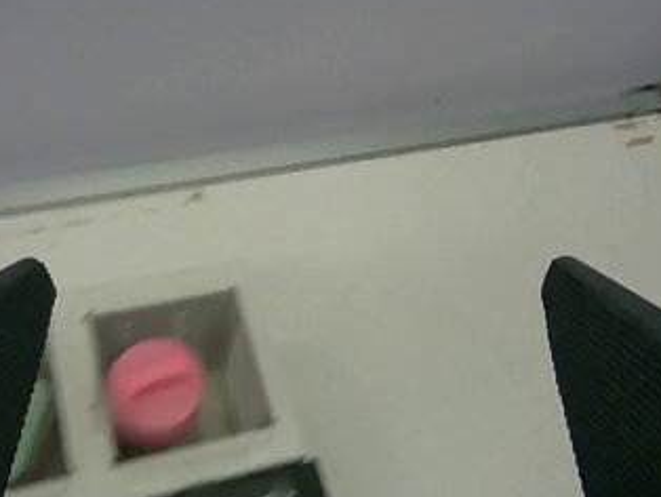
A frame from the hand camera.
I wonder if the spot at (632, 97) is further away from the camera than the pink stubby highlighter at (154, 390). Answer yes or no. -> yes
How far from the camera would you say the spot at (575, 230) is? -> 65.9cm
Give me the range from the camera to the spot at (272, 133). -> 65.5cm
